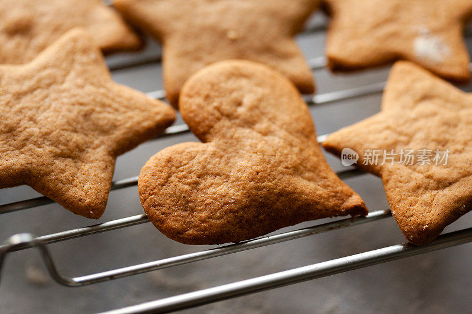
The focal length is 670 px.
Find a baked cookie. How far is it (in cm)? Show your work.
Location: (242, 161)
Edges: (140, 193), (315, 138)
Size in the image = √((315 - 140)² + (193 - 138)²) = 183 px
Physical size ≈ 5.6 cm
Depth = focal length · physical size / size in the image = 670 · 5.6 / 183 = 20.5 cm
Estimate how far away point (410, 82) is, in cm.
22.5
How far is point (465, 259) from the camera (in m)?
0.235
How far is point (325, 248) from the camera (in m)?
0.238
